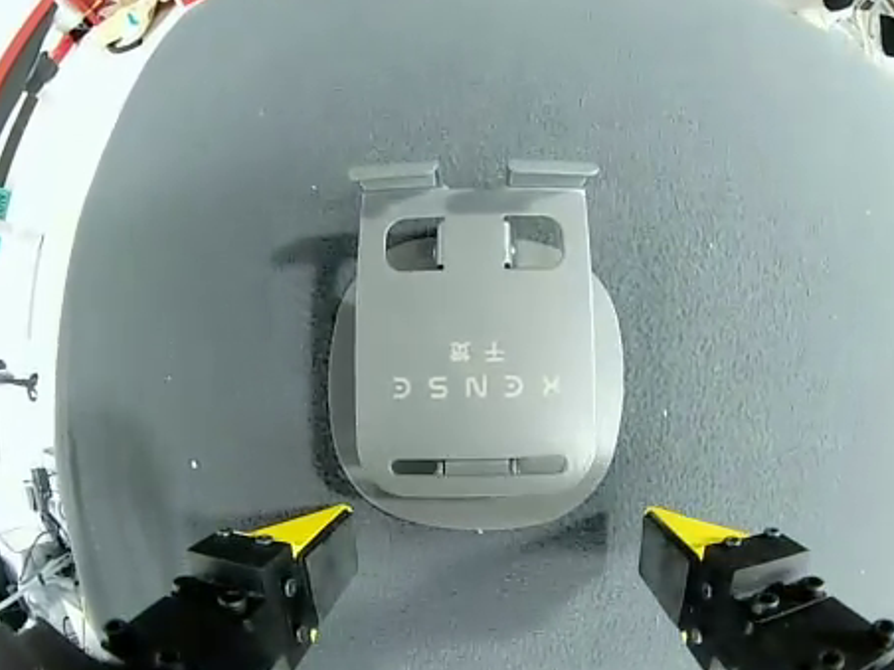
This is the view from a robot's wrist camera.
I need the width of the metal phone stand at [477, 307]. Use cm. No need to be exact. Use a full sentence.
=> The metal phone stand at [477, 307] measures 8 cm across.
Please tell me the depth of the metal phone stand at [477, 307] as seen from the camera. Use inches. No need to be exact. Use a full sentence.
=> From the viewpoint of this photo, the metal phone stand at [477, 307] is 4 in away.
